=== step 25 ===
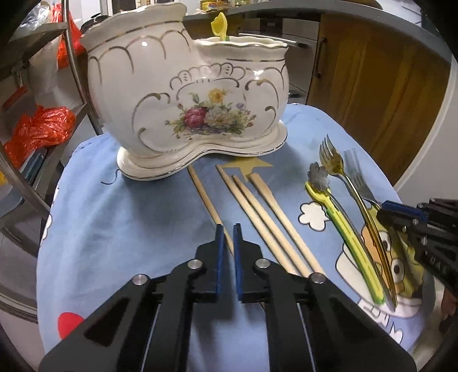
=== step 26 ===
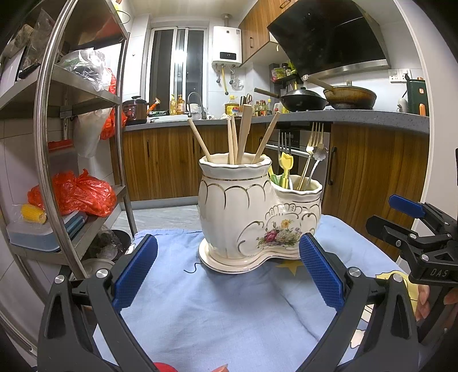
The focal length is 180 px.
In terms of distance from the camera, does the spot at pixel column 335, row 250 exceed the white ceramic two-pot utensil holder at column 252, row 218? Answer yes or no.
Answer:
Yes.
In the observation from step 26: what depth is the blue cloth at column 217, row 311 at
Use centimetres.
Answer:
15.9
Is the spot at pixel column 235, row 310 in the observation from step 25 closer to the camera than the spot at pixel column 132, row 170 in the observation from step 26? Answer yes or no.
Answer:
Yes.
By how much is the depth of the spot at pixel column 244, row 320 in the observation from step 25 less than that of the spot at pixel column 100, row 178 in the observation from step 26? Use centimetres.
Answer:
99.2
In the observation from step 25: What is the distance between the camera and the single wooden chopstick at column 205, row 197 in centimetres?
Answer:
15.1
